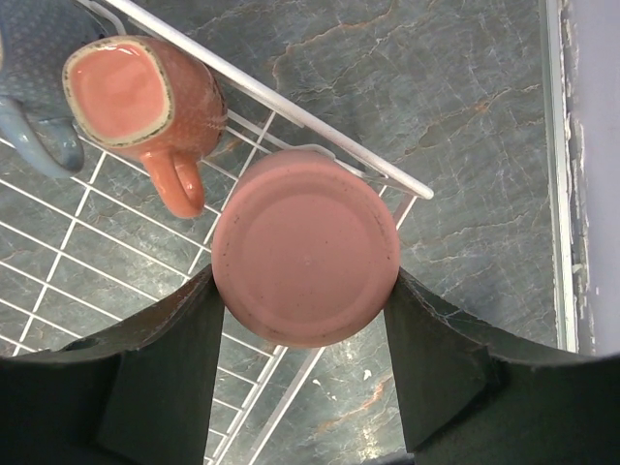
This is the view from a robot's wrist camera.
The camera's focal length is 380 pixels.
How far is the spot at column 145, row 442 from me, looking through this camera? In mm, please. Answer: approx. 76 millimetres
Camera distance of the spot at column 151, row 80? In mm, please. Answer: approx. 156 millimetres
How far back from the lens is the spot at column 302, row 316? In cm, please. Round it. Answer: approx. 12 centimetres
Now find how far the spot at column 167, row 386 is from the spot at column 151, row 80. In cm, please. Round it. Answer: approx. 13 centimetres
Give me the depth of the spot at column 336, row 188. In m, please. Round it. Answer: approx. 0.12 metres
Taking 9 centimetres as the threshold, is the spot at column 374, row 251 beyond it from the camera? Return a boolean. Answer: true
